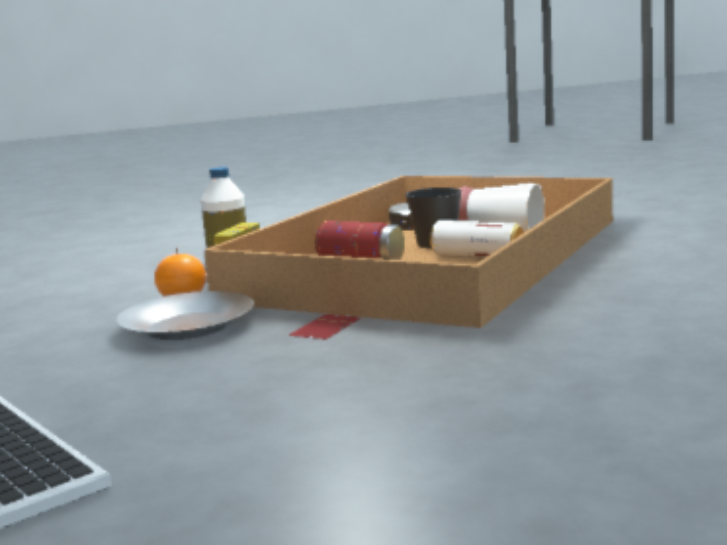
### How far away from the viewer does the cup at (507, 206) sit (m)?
1.50 meters

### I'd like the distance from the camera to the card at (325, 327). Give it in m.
1.16 meters

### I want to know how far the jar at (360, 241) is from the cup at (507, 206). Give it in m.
0.26 meters

